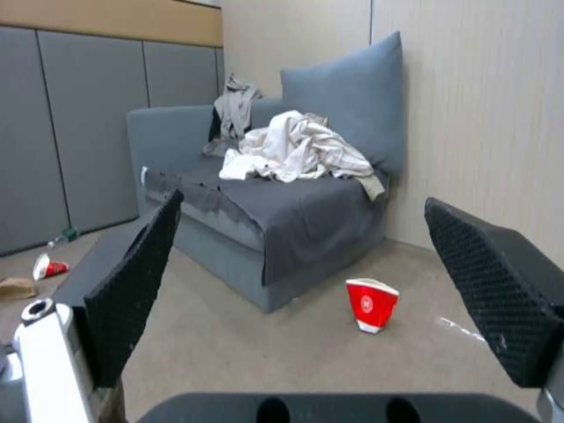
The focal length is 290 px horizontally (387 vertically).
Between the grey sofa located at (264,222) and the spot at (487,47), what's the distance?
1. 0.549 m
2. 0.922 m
2
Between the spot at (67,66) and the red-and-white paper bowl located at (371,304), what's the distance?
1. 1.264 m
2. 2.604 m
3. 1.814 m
3
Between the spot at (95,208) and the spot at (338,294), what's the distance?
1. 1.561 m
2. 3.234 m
1
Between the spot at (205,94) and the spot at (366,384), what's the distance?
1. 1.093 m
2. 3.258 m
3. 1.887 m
3
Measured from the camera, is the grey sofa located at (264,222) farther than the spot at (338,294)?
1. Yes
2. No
2
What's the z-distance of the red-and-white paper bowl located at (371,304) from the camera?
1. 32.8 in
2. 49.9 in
1
